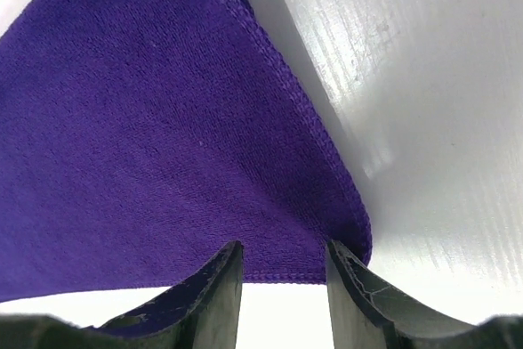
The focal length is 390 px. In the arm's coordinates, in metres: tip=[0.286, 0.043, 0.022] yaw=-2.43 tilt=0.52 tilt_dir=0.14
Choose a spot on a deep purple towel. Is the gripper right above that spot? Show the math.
Deep purple towel: pixel (127, 147)
Spot straight below the gripper: (297, 227)
Offset right in the picture ≈ -0.085 m
Offset up in the picture ≈ 0.019 m
Picture right, in the arm's axes = (cos(yaw), sin(yaw)) = (cos(-2.43), sin(-2.43)) = (-0.757, -0.653)
Picture up, in the arm's axes = (-sin(yaw), cos(yaw)) = (0.653, -0.757)
Move = offset right * picture right + offset up * picture up = -0.085 * (-0.757, -0.653) + 0.019 * (0.653, -0.757) = (0.077, 0.041) m
Goal = tip + move = (0.286, 0.043) + (0.077, 0.041) = (0.363, 0.084) m
Distance to move = sqrt(0.077^2 + 0.041^2) = 0.087 m
Lined up (within 0.02 m)? 0.087 >= 0.02, so no
